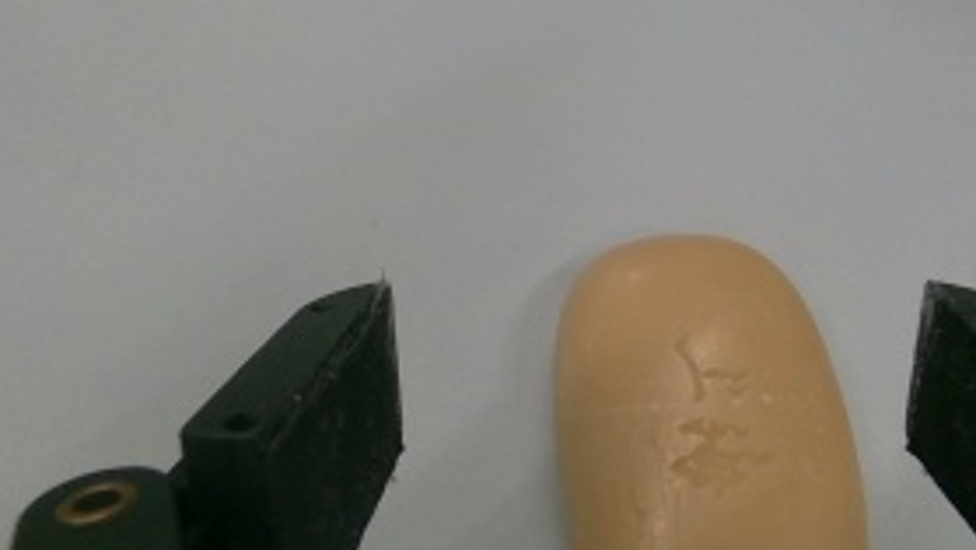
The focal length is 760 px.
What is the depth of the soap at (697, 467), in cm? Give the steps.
Physical span ~ 5.6 cm
Edge pixels: (560, 483), (852, 450)
Span in the image = sqrt((852 - 560)**2 + (483 - 450)**2) = 294 px
Distance = focal length * physical span / span in the image = 760 * 5.6 / 294 = 14.5 cm
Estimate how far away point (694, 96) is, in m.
0.211
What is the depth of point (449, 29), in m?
0.222
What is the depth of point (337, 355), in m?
0.082
